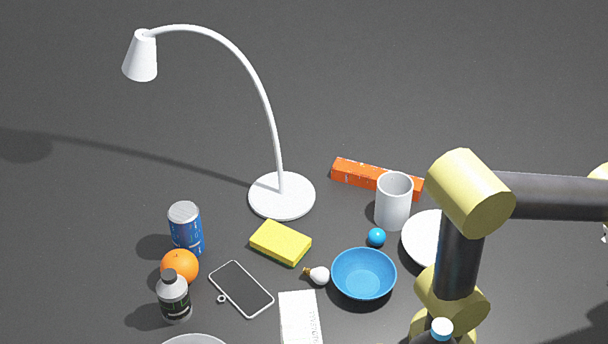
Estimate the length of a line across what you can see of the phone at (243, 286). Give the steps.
Physical size ≈ 6.8 cm
Edges: (230, 300), (252, 277)
Size in the image = sqrt((252 - 230)^2 + (300 - 277)^2) = 32 px
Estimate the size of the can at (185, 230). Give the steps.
Physical size ≈ 10.9 cm
Edges: (181, 201), (189, 251)
Size in the image = sqrt((189 - 181)^2 + (251 - 201)^2) = 51 px
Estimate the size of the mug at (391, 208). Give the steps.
Physical size ≈ 13.3 cm
Edges: (388, 230), (397, 171)
Size in the image = sqrt((397 - 388)^2 + (230 - 171)^2) = 60 px
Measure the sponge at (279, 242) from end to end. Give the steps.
Physical size ≈ 11.9 cm
Edges: (256, 231), (304, 255)
Size in the image = sqrt((304 - 256)^2 + (255 - 231)^2) = 54 px
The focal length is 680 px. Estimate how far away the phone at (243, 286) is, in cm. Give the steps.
Depth = focal length * physical size / size in the image = 680 * 6.8 / 32 = 144.5 cm
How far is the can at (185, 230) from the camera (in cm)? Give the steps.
Depth = focal length * physical size / size in the image = 680 * 10.9 / 51 = 145.3 cm
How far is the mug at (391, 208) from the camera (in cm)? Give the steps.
Depth = focal length * physical size / size in the image = 680 * 13.3 / 60 = 150.7 cm
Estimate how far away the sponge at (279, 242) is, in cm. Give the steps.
Depth = focal length * physical size / size in the image = 680 * 11.9 / 54 = 149.9 cm
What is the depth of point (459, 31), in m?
2.128
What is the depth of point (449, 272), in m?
1.116
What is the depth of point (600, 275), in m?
1.428
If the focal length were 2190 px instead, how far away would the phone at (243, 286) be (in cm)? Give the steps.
Depth = focal length * physical size / size in the image = 2190 * 6.8 / 32 = 465.4 cm
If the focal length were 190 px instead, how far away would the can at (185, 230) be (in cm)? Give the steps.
Depth = focal length * physical size / size in the image = 190 * 10.9 / 51 = 40.6 cm
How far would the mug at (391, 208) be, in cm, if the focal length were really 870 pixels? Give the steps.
Depth = focal length * physical size / size in the image = 870 * 13.3 / 60 = 192.8 cm
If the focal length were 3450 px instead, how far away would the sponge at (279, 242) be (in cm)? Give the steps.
Depth = focal length * physical size / size in the image = 3450 * 11.9 / 54 = 760.3 cm
